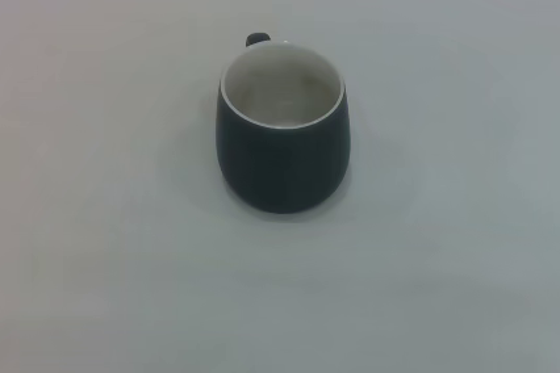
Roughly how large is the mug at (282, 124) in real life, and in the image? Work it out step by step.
True span: about 11.9 cm
Edge pixels: (282, 42), (282, 213)
Span in pixels = 213 - 42 = 171 px
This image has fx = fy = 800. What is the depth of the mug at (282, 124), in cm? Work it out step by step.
Distance = focal length * true span / span in pixels = 800 * 11.9 / 171 = 55.7 cm
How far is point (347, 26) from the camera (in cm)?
68.9
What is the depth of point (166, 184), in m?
0.589
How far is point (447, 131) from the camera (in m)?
0.633
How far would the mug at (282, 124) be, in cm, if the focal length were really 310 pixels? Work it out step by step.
Distance = focal length * true span / span in pixels = 310 * 11.9 / 171 = 21.6 cm
